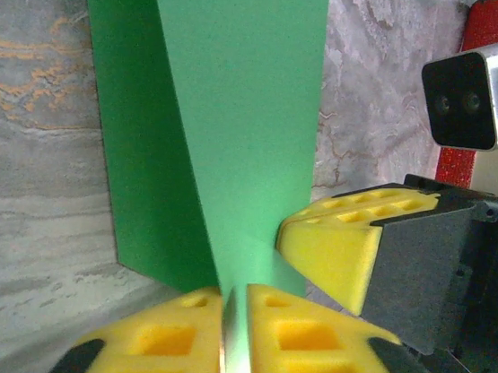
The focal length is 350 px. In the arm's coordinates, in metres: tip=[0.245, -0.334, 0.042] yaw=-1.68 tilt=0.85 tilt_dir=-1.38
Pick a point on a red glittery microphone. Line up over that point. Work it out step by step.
Red glittery microphone: at (489, 22)
Going straight down, the gripper lands at: (170, 269)
Gap right in the image ≈ 0.312 m
Gap up in the image ≈ 0.110 m
Image right, in the arm's axes = (cos(yaw), sin(yaw)) = (cos(-1.68), sin(-1.68)) = (-0.109, -0.994)
Image up, in the arm's axes = (-sin(yaw), cos(yaw)) = (0.994, -0.109)
Move = gap right × image right + gap up × image up = 0.312 × (-0.109, -0.994) + 0.110 × (0.994, -0.109) = (0.075, -0.322) m
Goal = tip + move = (0.245, -0.334) + (0.075, -0.322) = (0.320, -0.656) m
Length of the move = √(0.075² + (-0.322)²) = 0.331 m
Lined up to begin with (within 0.02 m)? 0.331 ≥ 0.02, so no
